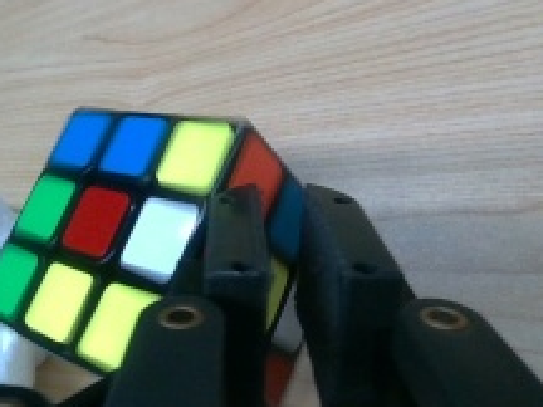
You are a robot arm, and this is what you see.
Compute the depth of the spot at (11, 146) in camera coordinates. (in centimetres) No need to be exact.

I'd say 24 cm.

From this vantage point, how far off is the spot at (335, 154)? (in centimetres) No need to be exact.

The depth is 17 cm.

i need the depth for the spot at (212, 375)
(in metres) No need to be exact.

It's about 0.06 m away.

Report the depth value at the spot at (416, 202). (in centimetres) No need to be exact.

Approximately 15 cm.

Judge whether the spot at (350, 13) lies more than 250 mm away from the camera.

no

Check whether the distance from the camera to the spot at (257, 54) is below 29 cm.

yes

